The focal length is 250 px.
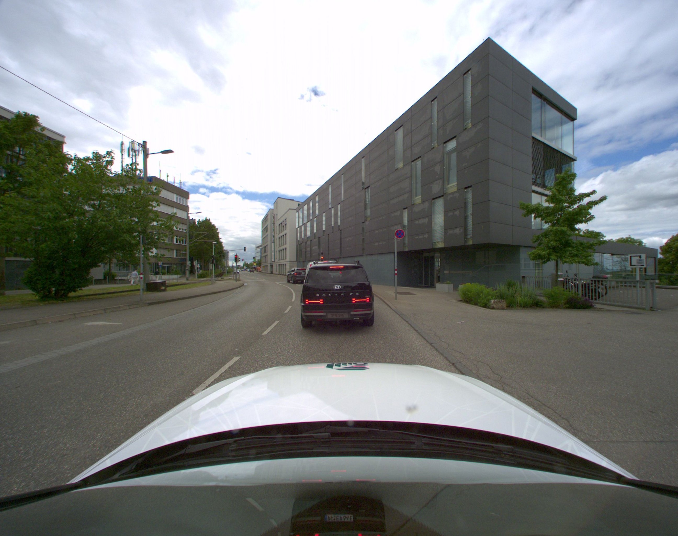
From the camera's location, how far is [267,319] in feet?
25.2

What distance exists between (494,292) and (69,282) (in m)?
18.4

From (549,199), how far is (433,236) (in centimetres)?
697

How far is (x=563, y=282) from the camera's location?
11.8 metres

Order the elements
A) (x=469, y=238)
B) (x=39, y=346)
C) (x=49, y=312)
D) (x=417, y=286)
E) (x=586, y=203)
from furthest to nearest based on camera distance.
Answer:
(x=417, y=286) → (x=469, y=238) → (x=586, y=203) → (x=49, y=312) → (x=39, y=346)

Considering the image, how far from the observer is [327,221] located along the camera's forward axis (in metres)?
34.1

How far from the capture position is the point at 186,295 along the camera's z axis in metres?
14.9

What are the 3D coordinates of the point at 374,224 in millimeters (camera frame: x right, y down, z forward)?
(2811, -3740, 23136)

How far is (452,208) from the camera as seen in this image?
592 inches

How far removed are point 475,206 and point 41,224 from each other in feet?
60.0

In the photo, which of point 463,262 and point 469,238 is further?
point 463,262

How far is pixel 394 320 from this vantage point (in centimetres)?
726

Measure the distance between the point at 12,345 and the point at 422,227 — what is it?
17800 mm

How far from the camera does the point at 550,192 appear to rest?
975 cm

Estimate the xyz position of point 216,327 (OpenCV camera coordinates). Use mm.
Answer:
(-3505, 1651, 7005)

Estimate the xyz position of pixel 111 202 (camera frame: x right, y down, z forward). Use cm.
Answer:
(-993, -270, 1083)

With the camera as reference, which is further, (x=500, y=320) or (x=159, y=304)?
(x=159, y=304)

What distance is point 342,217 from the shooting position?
29628mm

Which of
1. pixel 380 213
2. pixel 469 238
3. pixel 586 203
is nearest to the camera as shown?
pixel 586 203

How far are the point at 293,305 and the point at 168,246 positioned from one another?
7.34m

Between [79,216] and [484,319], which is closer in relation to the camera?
[484,319]

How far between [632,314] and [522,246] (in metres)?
7.26

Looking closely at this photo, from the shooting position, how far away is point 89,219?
1011cm
